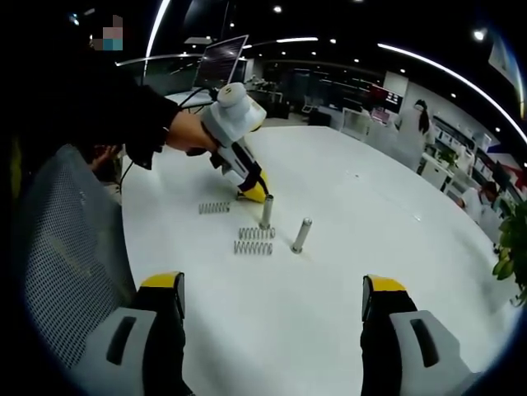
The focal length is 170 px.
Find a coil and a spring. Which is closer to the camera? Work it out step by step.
Coil: pixel (255, 233), depth ≈ 26.3 cm
Spring: pixel (242, 247), depth ≈ 23.7 cm
Depths: 23.7 < 26.3
Closer: spring
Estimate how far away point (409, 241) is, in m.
0.291
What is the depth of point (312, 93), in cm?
423.0
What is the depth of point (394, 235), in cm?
30.1
